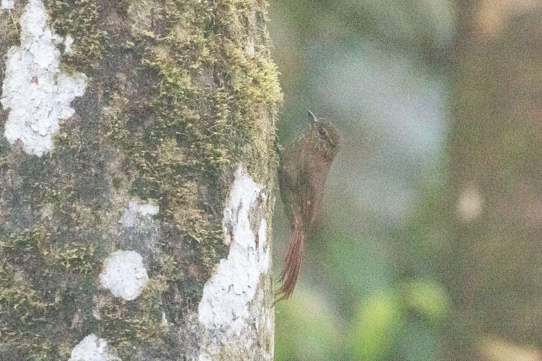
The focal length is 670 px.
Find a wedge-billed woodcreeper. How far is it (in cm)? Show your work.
Position in the image: (304, 190)
Edge pixels: (282, 298), (315, 117)
Size in the image = √((315 − 282)² + (298 − 117)²) = 184 px
Actual size ≈ 13.8 cm
Distance from the camera = focal length × actual size ÷ size in the image = 670 × 13.8 ÷ 184 = 50.2 cm
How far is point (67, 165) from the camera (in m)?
0.322
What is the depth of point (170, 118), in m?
0.337
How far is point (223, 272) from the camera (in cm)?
34.7
